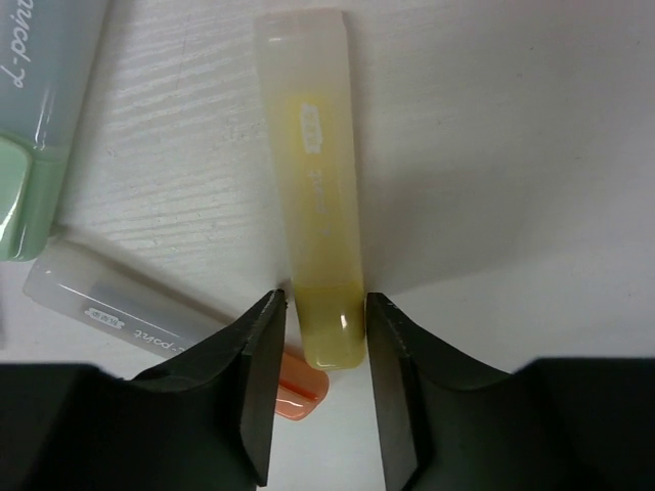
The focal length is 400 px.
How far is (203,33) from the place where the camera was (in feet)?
0.340

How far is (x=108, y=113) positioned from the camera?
0.372ft

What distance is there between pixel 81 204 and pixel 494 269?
14.4 centimetres

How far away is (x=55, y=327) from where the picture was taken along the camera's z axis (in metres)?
0.157

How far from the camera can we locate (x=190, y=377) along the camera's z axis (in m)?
0.072

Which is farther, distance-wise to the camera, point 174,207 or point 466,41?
point 174,207

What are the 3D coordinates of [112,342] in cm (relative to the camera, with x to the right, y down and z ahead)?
(-8.6, 4.0, 16.3)

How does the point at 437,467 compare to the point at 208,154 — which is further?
the point at 208,154

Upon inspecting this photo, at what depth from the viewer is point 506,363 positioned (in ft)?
0.582

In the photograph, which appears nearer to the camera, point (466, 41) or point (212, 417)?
point (212, 417)

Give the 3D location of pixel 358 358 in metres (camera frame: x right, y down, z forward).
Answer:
(0.013, 0.042, 0.149)

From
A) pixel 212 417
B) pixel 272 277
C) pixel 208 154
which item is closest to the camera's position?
pixel 212 417

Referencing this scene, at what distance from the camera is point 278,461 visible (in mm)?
214

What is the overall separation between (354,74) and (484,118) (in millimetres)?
41

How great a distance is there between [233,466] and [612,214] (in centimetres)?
14.2

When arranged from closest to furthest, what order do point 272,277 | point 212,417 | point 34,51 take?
point 212,417, point 34,51, point 272,277

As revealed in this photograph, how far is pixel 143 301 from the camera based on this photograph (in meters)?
0.142

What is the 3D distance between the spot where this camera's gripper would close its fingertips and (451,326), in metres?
0.055

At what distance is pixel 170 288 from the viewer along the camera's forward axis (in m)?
0.148

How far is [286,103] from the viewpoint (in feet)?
0.335

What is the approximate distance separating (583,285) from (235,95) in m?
0.144

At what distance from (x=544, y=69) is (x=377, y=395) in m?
0.105

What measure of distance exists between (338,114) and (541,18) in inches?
2.32

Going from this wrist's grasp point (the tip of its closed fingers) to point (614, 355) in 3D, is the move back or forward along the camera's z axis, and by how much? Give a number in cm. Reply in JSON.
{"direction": "forward", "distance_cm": 2.8}

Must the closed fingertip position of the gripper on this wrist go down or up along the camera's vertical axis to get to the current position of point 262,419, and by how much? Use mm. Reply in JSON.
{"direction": "down", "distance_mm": 25}

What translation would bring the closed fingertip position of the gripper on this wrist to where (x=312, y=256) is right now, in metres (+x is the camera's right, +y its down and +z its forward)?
(-0.004, -0.017, -0.024)

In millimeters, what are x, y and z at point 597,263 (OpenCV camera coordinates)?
(102, 7, 149)
